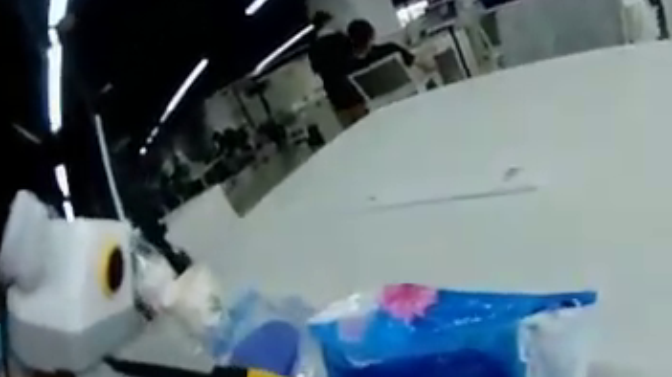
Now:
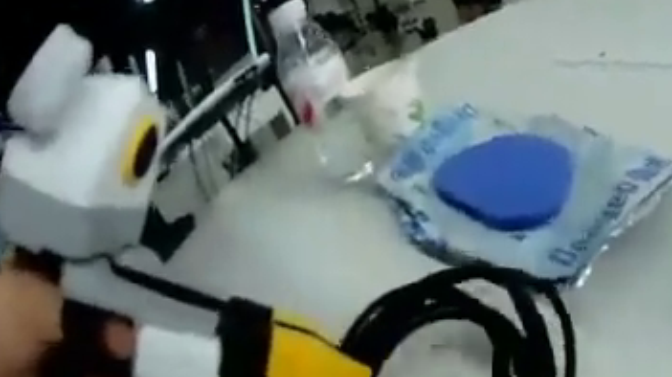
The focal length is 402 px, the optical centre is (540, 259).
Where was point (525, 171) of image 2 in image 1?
[269, 357]
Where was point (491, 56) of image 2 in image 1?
[305, 207]
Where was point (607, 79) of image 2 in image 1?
[364, 233]
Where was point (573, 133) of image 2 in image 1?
[302, 316]
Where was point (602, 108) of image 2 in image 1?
[344, 273]
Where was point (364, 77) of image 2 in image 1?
[183, 275]
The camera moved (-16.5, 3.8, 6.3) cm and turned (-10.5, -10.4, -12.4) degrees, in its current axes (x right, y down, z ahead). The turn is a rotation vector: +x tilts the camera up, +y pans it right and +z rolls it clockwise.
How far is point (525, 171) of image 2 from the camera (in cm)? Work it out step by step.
Match in image 1: (269, 357)
Lens distortion: too large to triangulate
Depth ≈ 24.4 cm
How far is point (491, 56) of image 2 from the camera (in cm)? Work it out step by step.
Match in image 1: (305, 207)
Lens distortion: too large to triangulate
Depth ≈ 53.1 cm
